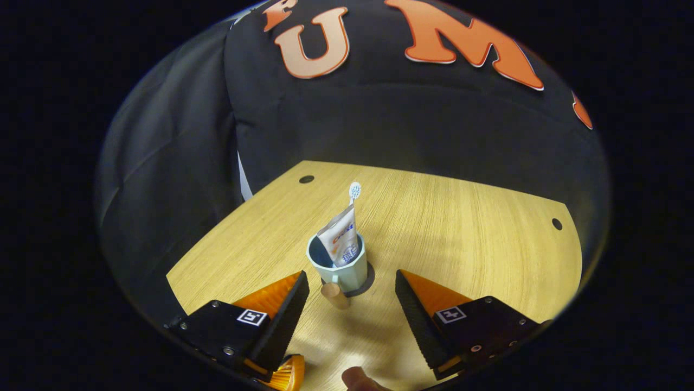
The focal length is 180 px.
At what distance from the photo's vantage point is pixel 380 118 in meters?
0.408

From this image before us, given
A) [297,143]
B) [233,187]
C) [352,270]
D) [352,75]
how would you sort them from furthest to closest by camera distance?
1. [233,187]
2. [297,143]
3. [352,75]
4. [352,270]

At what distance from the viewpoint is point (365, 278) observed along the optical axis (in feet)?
0.759

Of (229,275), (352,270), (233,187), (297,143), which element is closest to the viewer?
(352,270)

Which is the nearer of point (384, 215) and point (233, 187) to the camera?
point (384, 215)

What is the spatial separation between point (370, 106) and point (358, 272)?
43.3 centimetres

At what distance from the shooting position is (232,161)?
0.629 m

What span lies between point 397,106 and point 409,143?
4.72 inches

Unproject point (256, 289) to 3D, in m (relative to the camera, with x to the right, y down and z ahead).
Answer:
(-0.166, 0.178, 0.236)

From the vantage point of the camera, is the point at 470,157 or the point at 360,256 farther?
the point at 470,157

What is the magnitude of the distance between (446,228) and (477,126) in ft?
0.937

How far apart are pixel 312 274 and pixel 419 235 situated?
21.2cm

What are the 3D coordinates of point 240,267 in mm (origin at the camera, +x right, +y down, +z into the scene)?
(-221, 155, 275)

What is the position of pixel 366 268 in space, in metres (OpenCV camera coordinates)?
(0.022, 0.102, 0.213)

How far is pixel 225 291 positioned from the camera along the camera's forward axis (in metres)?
0.223

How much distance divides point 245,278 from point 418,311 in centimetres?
31.1

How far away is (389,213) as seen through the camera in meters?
0.368

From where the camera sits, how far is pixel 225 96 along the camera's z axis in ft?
1.441

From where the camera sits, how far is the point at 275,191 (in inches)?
19.77

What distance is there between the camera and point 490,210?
1.043ft

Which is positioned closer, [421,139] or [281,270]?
[281,270]

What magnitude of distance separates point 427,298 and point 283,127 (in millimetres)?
678

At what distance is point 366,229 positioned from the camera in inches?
13.25
